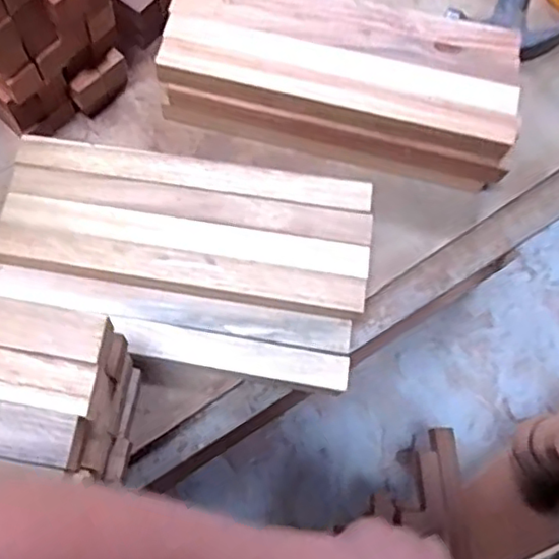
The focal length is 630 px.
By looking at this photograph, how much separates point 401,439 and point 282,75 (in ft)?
2.93

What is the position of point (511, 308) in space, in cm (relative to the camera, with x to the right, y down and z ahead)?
(47.7, 5.9, 139.1)

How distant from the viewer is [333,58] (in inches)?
23.00

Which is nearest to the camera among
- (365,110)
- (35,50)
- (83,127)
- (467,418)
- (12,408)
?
(12,408)

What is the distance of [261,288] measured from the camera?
54.1 centimetres

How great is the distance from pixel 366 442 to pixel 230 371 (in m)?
0.77

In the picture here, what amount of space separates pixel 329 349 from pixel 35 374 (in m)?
0.27

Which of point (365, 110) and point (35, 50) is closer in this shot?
point (35, 50)

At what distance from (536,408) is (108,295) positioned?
1.04 metres

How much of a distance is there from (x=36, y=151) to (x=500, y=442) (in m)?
1.08

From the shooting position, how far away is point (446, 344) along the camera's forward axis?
4.419ft

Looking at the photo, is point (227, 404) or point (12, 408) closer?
point (12, 408)

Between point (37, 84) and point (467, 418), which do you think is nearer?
point (37, 84)

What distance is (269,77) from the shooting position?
57.3 cm

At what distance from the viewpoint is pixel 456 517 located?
1077 mm

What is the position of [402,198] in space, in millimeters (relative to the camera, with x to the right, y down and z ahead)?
(118, -80, 637)

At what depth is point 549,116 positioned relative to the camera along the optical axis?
0.68 meters

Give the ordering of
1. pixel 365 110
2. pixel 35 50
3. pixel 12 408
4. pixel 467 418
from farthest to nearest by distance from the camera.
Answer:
pixel 467 418 > pixel 365 110 > pixel 35 50 > pixel 12 408

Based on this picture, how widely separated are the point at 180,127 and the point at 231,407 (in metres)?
0.29

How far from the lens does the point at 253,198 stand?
0.56 m

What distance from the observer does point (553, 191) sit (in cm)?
68.5

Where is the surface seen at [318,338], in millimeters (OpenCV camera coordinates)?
(32, 51, 556)

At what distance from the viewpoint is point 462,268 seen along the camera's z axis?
0.65 metres
